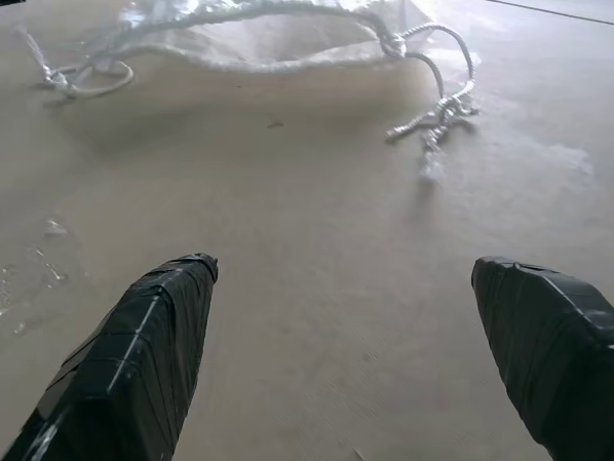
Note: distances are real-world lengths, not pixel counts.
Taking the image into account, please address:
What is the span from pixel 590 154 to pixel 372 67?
11.8 centimetres

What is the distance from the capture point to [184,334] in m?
0.078

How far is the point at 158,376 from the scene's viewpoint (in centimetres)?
6.5

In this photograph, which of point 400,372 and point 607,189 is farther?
point 607,189

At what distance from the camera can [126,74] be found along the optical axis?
26.4 centimetres

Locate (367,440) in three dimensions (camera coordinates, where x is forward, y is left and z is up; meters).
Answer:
(0.102, -0.015, -0.053)

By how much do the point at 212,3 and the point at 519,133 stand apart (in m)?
0.171

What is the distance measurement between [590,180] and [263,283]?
132mm

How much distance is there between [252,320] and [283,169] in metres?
0.077

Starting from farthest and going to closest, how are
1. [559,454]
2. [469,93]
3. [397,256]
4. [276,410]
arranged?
[469,93] > [397,256] > [276,410] > [559,454]

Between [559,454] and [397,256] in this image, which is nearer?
[559,454]

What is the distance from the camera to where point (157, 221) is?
0.167 metres

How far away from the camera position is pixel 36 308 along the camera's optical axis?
143 mm

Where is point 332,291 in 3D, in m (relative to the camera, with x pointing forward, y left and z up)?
(0.135, -0.008, -0.020)

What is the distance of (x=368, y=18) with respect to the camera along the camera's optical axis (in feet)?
0.704

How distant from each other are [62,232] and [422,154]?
15.7cm

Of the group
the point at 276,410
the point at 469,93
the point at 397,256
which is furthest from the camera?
the point at 469,93

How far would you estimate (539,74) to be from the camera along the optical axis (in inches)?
8.44

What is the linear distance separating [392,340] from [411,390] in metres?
0.016

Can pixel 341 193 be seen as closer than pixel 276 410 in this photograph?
No

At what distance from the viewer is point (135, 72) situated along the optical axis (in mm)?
265

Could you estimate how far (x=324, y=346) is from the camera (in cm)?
12.2

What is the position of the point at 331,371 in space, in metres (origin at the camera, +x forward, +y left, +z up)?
(0.116, -0.007, -0.040)
